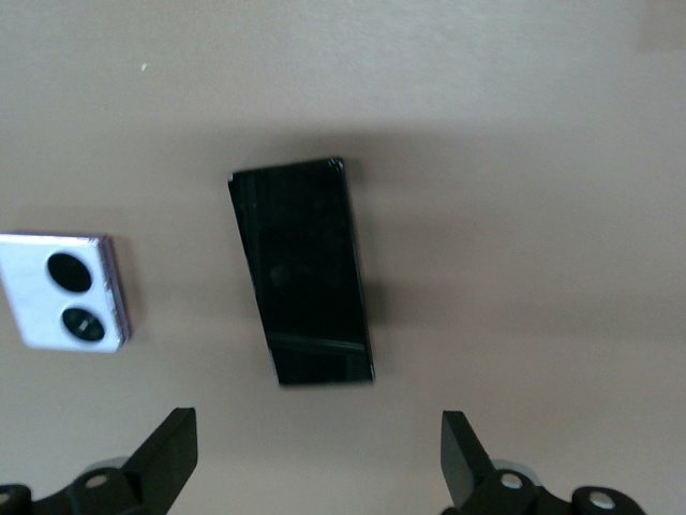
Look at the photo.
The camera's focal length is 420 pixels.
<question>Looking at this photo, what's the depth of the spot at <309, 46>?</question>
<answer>22.5 cm.</answer>
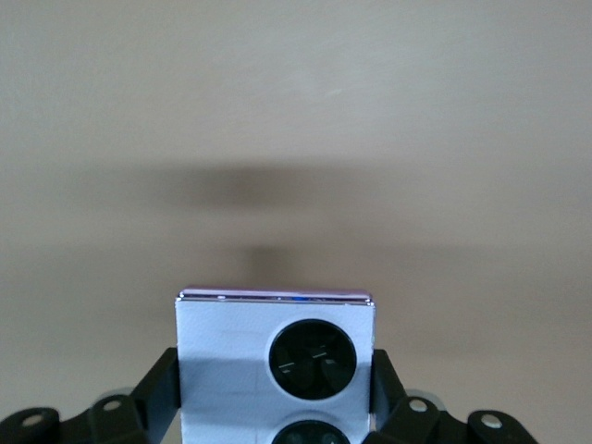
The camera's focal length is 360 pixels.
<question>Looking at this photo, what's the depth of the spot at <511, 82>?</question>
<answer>22.2 cm.</answer>
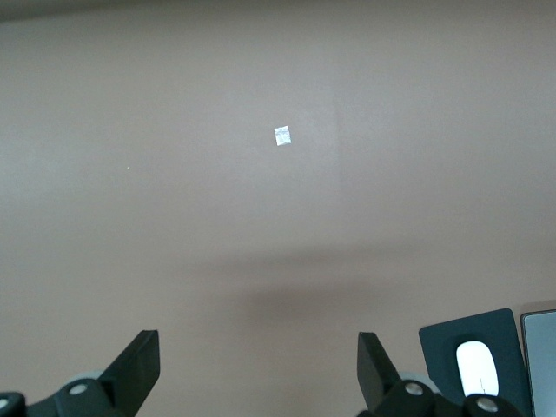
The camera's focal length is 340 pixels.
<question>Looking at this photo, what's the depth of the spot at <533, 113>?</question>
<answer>54.2 cm.</answer>
